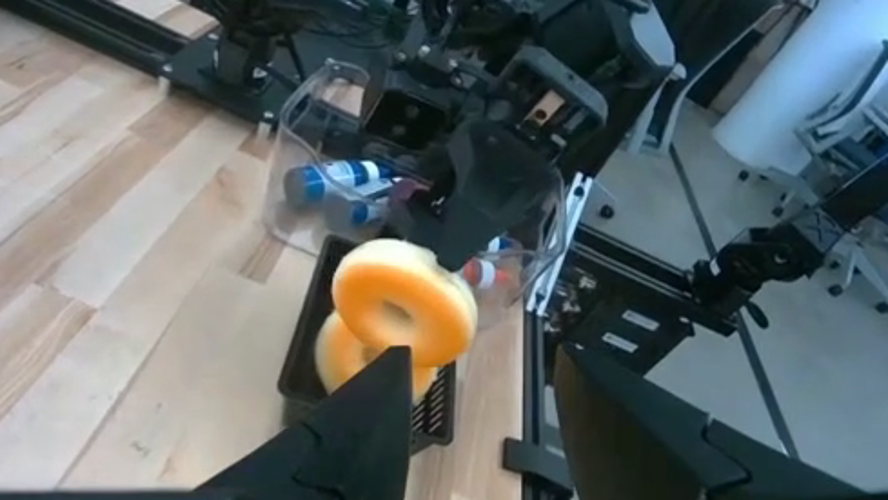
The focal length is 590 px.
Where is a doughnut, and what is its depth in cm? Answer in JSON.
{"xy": [404, 302], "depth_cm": 32.0}
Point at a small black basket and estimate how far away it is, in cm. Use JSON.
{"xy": [298, 359], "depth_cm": 37.1}
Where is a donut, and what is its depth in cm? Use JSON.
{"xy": [344, 357], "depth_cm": 36.0}
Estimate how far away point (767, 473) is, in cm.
6.1
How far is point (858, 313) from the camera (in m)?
3.297
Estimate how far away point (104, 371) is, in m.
0.359
